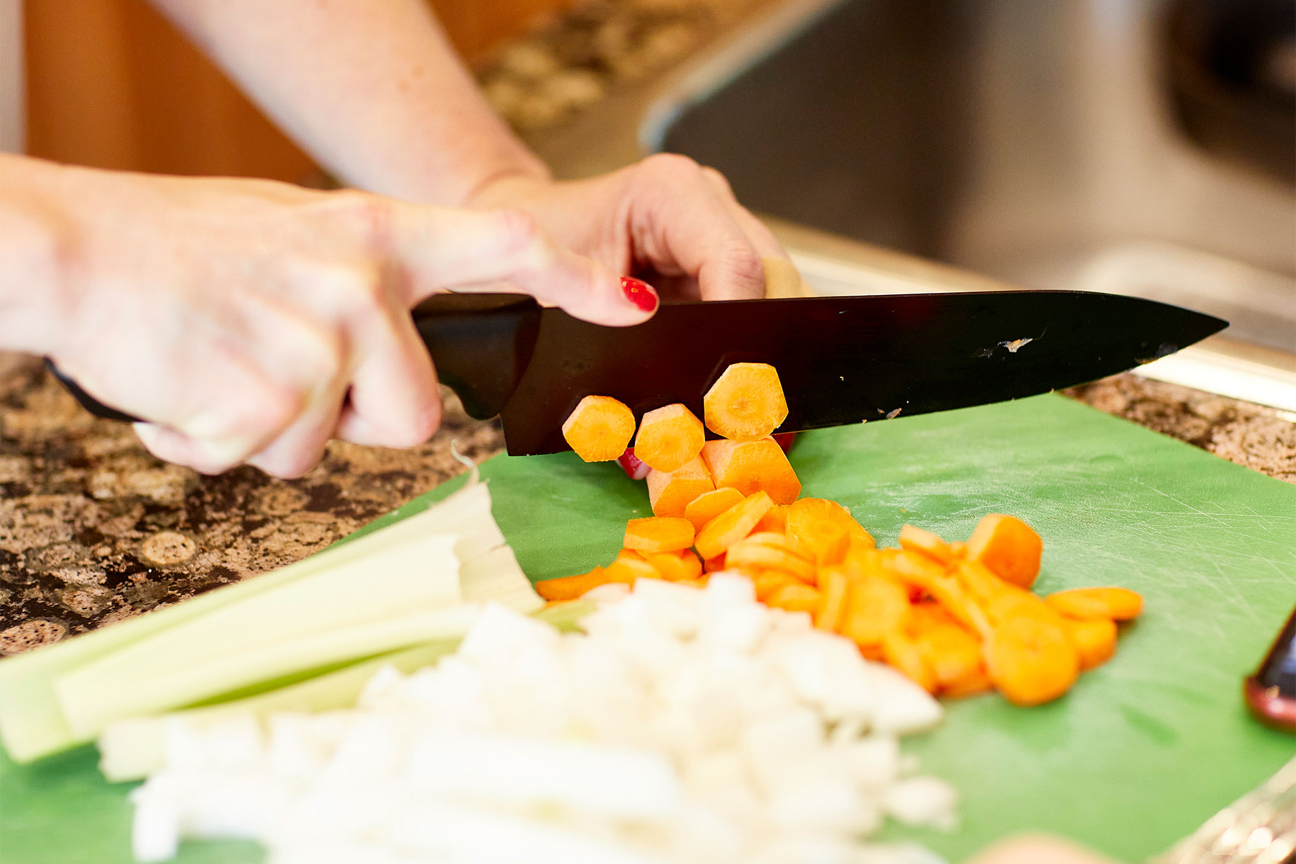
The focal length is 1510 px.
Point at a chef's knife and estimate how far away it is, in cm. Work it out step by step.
Pixel: (796, 345)
Opposite edges: (79, 391), (1222, 327)
Size in the image = √((1222 - 79)² + (391 - 327)²) = 1145 px
Physical size ≈ 32.2 cm
Distance from the camera = focal length × physical size / size in the image = 1510 × 32.2 / 1145 = 42.5 cm
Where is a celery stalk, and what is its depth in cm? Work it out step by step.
Pixel: (303, 695)
Opposite edges: (101, 758), (456, 643)
Size in the image = √((456 - 101)² + (758 - 643)²) = 373 px
Physical size ≈ 8.9 cm
Distance from the camera = focal length × physical size / size in the image = 1510 × 8.9 / 373 = 36.0 cm
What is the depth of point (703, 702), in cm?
34.8
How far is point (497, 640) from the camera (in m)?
0.368
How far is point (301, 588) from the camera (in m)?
0.379
